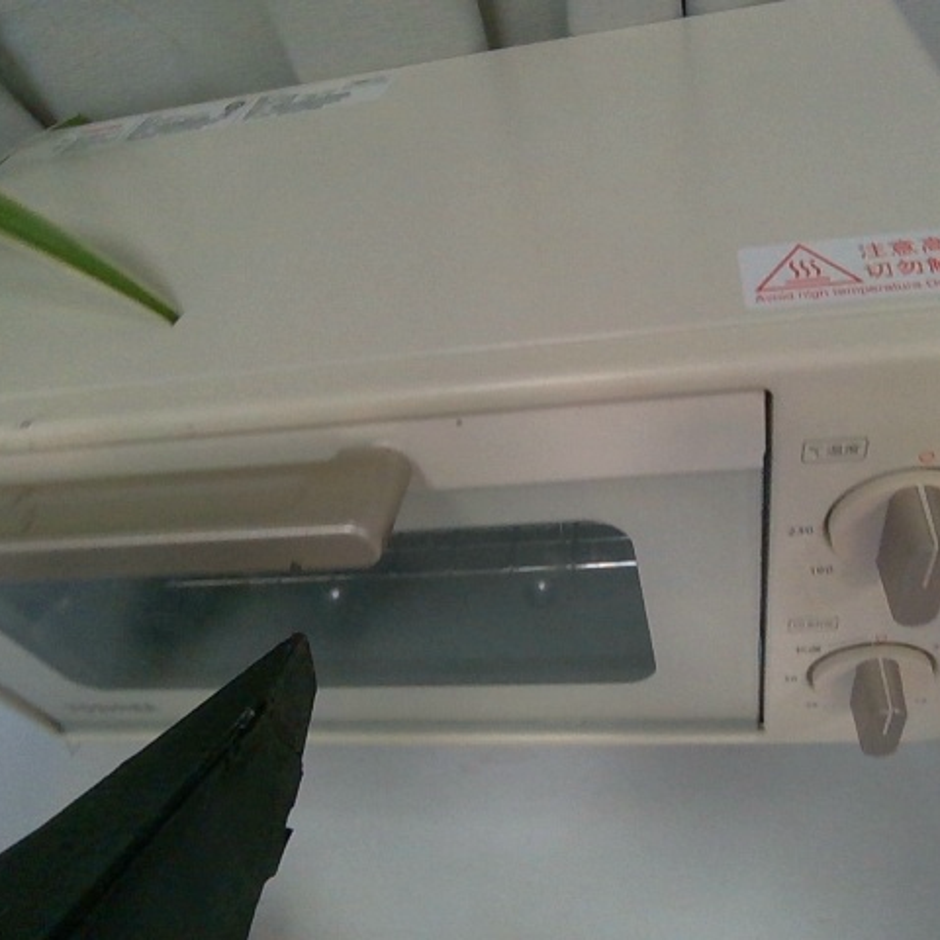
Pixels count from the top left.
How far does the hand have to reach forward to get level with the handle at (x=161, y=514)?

66 mm

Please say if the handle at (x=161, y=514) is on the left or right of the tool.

left

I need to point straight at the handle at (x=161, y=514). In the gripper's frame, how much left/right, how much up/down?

left 93 mm; down 21 mm

